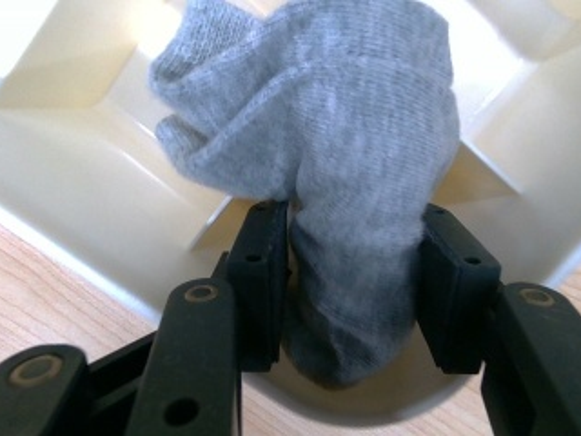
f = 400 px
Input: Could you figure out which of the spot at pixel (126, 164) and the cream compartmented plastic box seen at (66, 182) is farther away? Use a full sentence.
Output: Of the spot at pixel (126, 164) and the cream compartmented plastic box seen at (66, 182), the more remote from the camera is the spot at pixel (126, 164).
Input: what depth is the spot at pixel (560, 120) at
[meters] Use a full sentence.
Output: In camera coordinates, the spot at pixel (560, 120) has a depth of 0.10 meters.
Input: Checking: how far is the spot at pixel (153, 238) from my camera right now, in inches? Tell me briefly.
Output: The spot at pixel (153, 238) sits 4 inches from the camera.
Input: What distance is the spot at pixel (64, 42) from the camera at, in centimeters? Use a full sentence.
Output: The range from the camera to the spot at pixel (64, 42) is 11 centimeters.
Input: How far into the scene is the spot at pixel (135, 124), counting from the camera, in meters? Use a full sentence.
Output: In this image, the depth of the spot at pixel (135, 124) is roughly 0.14 meters.
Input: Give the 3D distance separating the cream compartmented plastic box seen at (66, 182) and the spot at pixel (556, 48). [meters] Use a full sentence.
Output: A string stretched from the cream compartmented plastic box seen at (66, 182) to the spot at pixel (556, 48) would measure 0.16 meters.
